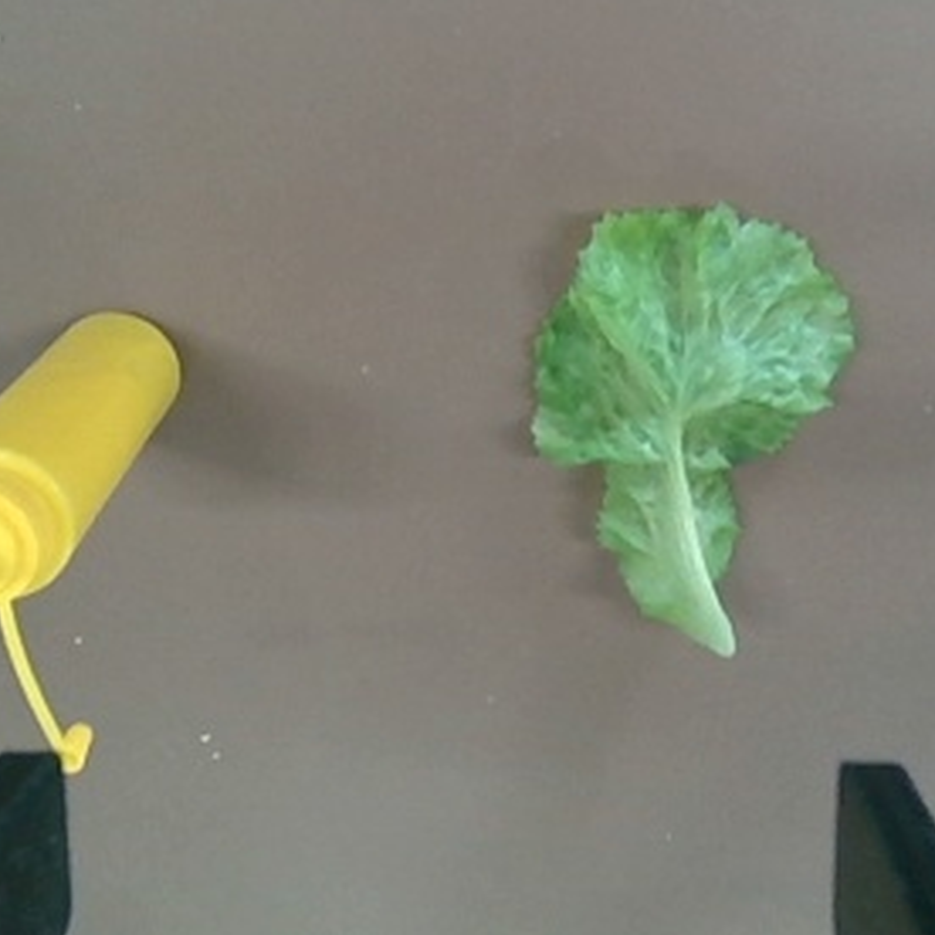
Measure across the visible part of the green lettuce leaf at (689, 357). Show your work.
Real size ~ 13.6 cm
Edges: (613, 550), (744, 219)
Size in pixels = sqrt((744 - 613)**2 + (550 - 219)**2) = 356 px
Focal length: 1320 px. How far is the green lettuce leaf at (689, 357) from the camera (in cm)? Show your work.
Distance from the camera = focal length * real size / size in pixels = 1320 * 13.6 / 356 = 50.4 cm
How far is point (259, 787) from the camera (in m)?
0.560
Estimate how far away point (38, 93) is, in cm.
46.5
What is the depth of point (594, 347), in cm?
49.1
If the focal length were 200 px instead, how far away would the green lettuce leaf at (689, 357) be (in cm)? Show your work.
Distance from the camera = focal length * real size / size in pixels = 200 * 13.6 / 356 = 7.6 cm
